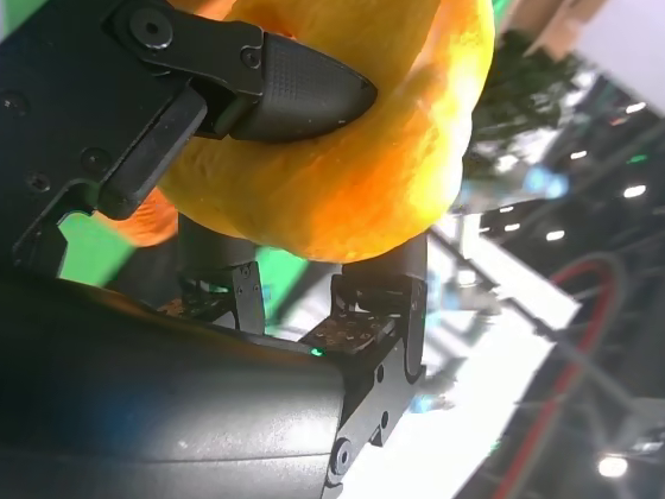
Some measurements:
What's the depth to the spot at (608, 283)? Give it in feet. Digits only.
14.0
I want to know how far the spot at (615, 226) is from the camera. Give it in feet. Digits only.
15.7
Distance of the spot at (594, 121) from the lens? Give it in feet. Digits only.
16.6
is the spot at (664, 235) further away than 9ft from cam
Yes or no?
Yes.
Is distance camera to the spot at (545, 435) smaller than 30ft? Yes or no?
Yes.
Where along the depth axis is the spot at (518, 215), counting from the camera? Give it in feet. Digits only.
17.5
